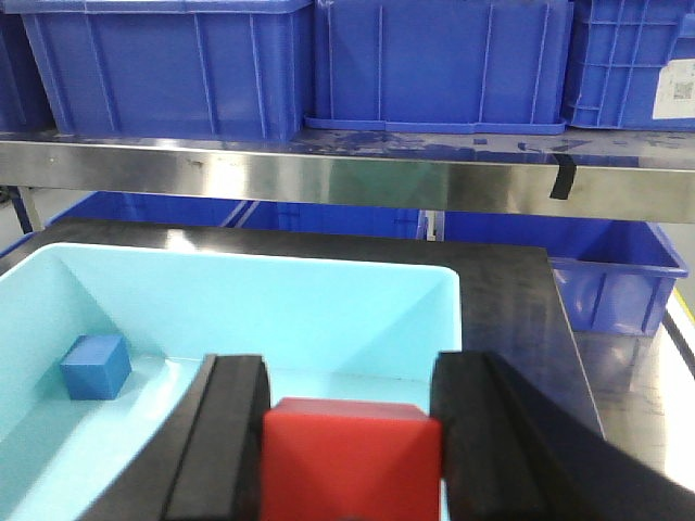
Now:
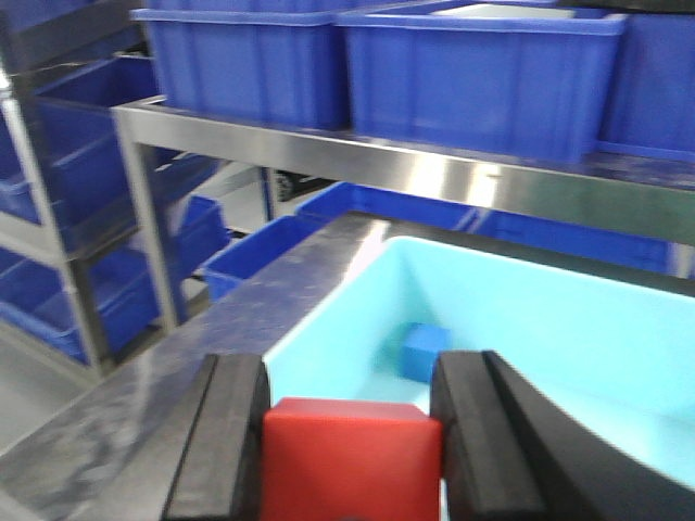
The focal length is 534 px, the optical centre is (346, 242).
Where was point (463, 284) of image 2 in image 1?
[133, 284]
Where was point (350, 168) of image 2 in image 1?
[50, 172]
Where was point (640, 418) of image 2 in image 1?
[319, 382]
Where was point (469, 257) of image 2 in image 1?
[130, 254]
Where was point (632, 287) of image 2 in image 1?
[282, 258]
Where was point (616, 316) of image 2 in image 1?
[276, 289]
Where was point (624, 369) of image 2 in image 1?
[298, 338]
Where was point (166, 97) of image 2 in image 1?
out of view
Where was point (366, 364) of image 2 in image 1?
[27, 395]
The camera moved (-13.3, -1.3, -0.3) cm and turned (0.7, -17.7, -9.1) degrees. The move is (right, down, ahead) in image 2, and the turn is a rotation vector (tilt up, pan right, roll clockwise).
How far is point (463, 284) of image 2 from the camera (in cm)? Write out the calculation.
In image 1: (133, 284)
Lens distortion: small
Corrected for the turn = (133, 284) rotated by (-0.7, 17.7, 9.1) degrees = (303, 268)
Shift in x = 303 - 463 = -160 px
Pixels from centre = 303 - 346 = -43 px
Depth = (focal length * move right - pixels from centre * move ahead) / shift = (534 * (-13.3) - (-43) * (-0.3)) / (-160) = (-7102.2 - 12.9) / (-160) = -7115.1 / (-160) = 44.5 cm
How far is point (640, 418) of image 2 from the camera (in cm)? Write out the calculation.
In image 1: (319, 382)
Lens distortion: small
Corrected for the turn = (319, 382) rotated by (-0.7, 17.7, 9.1) degrees = (463, 400)
Shift in x = 463 - 640 = -177 px
Pixels from centre = 463 - 346 = 117 px
Depth = (focal length * move right - pixels from centre * move ahead) / shift = (534 * (-13.3) - 117 * (-0.3)) / (-177) = (-7102.2 - (-35.1)) / (-177) = -7067.1 / (-177) = 39.9 cm
